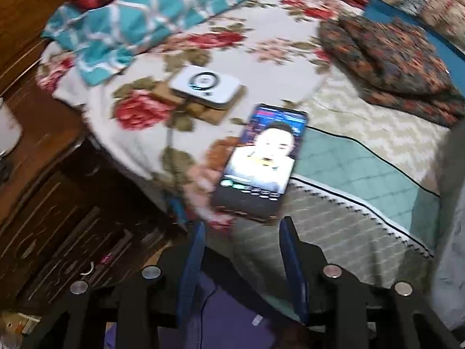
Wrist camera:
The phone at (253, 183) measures 6.6 cm across.
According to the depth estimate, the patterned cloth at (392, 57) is 28.9 cm from the camera.
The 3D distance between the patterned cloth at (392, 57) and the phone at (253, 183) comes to 28.4 cm.
